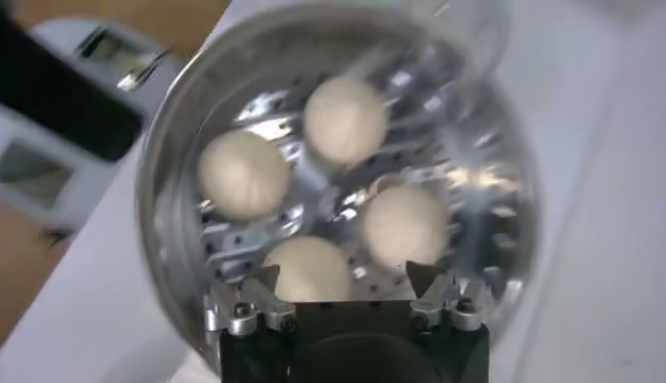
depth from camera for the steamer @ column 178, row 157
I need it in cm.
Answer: 27
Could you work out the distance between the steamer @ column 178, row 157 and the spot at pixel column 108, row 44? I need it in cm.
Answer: 103
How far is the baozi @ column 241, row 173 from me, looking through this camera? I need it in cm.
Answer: 26
